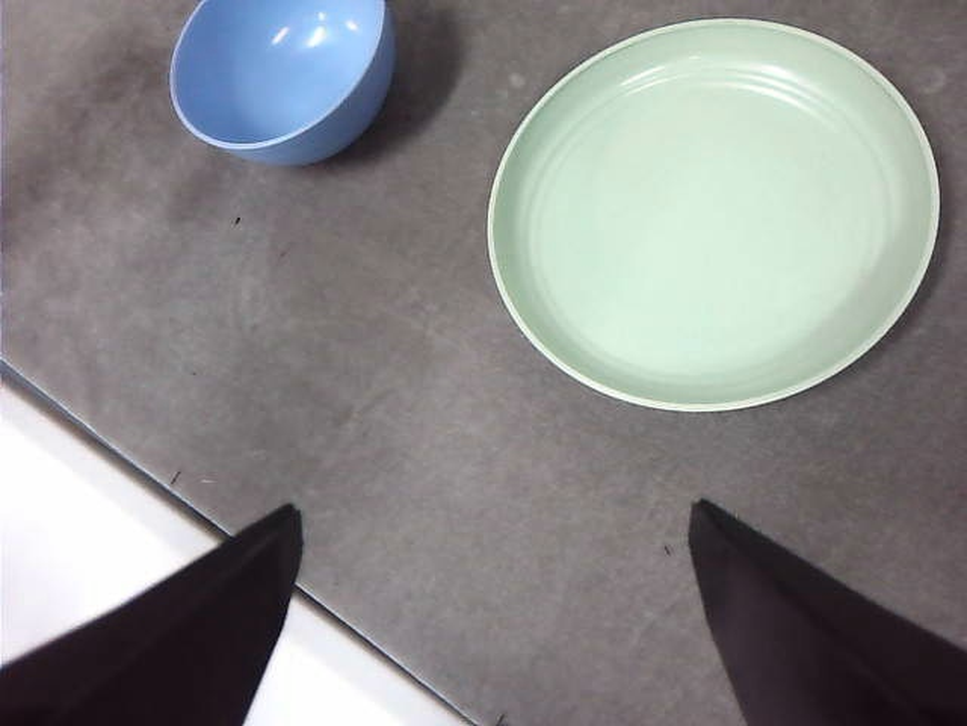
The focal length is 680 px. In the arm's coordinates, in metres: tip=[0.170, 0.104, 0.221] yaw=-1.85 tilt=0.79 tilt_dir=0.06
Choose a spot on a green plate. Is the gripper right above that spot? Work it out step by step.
Green plate: at (716, 200)
Going straight down, the gripper lands at: (636, 582)
Offset right in the picture ~ 0.052 m
Offset up in the picture ~ 0.181 m
Picture right, in the arm's axes = (cos(yaw), sin(yaw)) = (cos(-1.85), sin(-1.85)) = (-0.276, -0.961)
Picture up, in the arm's axes = (-sin(yaw), cos(yaw)) = (0.961, -0.276)
Move = offset right * picture right + offset up * picture up = 0.052 * (-0.276, -0.961) + 0.181 * (0.961, -0.276) = (0.160, -0.100) m
New position = tip + move = (0.170, 0.104) + (0.160, -0.100) = (0.330, 0.004) m
Length of the move = sqrt(0.160**2 + (-0.100)**2) = 0.189 m
Lined up (within 0.02 m)? 0.189 >= 0.02, so no
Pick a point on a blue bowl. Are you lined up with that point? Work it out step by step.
Blue bowl: at (280, 82)
Going straight down, the gripper lands at: (636, 582)
Offset right in the picture ~ -0.200 m
Offset up in the picture ~ 0.304 m
Picture right, in the arm's axes = (cos(yaw), sin(yaw)) = (cos(-1.85), sin(-1.85)) = (-0.276, -0.961)
Picture up, in the arm's axes = (-sin(yaw), cos(yaw)) = (0.961, -0.276)
Move = offset right * picture right + offset up * picture up = -0.200 * (-0.276, -0.961) + 0.304 * (0.961, -0.276) = (0.347, 0.108) m
New position = tip + move = (0.170, 0.104) + (0.347, 0.108) = (0.517, 0.212) m
Length of the move = sqrt(0.347**2 + 0.108**2) = 0.363 m
Lined up (within 0.02 m)? 0.363 >= 0.02, so no
